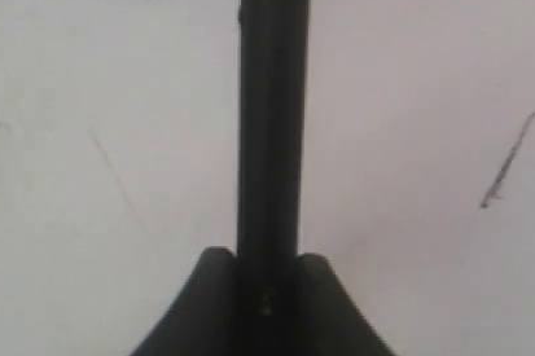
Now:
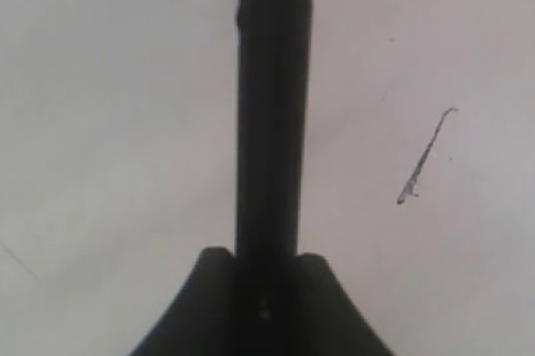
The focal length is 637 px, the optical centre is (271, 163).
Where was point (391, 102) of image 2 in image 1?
[473, 99]
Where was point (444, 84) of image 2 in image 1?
[528, 86]
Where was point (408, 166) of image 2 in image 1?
[492, 168]
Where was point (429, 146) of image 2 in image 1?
[513, 150]
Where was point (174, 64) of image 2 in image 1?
hidden
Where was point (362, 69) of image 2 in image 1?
[443, 62]
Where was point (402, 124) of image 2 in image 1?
[484, 123]
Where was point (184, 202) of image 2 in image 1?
hidden
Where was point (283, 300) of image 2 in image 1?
moved
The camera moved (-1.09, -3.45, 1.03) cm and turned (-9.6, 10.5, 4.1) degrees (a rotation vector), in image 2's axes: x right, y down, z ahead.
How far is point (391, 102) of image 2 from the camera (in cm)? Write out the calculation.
Same point in image 1: (473, 99)
Lens distortion: small
Without the rotation = (473, 99) rotated by (9.6, -10.5, -4.1) degrees = (346, -17)
Parallax in y = -17 - 102 = -119 px
Pixels from centre = -17 - 163 = -180 px
Depth = (focal length * move down - pixels from centre * move ahead) / parallax = (637 * (-3.45) - (-180) * 1.03) / (-119) = (-2197.65 - (-185.4)) / (-119) = -2012.25 / (-119) = 16.9 cm
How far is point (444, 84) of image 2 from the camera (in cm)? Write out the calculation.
Same point in image 1: (528, 86)
Lens distortion: small
Without the rotation = (528, 86) rotated by (9.6, -10.5, -4.1) degrees = (397, -32)
Parallax in y = -32 - 84 = -116 px
Pixels from centre = -32 - 163 = -195 px
Depth = (focal length * move down - pixels from centre * move ahead) / parallax = (637 * (-3.45) - (-195) * 1.03) / (-116) = (-2197.65 - (-200.85)) / (-116) = -1996.8 / (-116) = 17.2 cm
